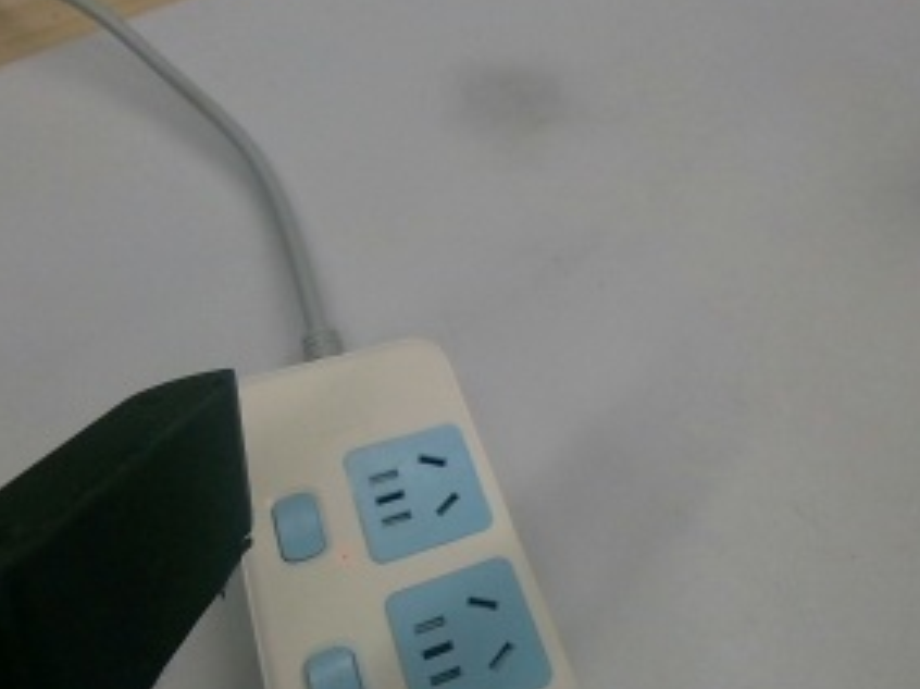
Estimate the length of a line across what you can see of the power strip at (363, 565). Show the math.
Real span ~ 7.0 cm
Edge pixels: (249, 589), (515, 535)
Span in the image = sqrt((515 - 249)**2 + (589 - 535)**2) = 271 px
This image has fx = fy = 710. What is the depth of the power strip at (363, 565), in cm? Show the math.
Distance from the camera = focal length * real span / span in the image = 710 * 7.0 / 271 = 18.3 cm
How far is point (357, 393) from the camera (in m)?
0.213
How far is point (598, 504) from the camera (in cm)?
23.4
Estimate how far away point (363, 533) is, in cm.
19.1
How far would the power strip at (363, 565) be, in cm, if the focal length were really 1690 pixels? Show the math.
Distance from the camera = focal length * real span / span in the image = 1690 * 7.0 / 271 = 43.7 cm
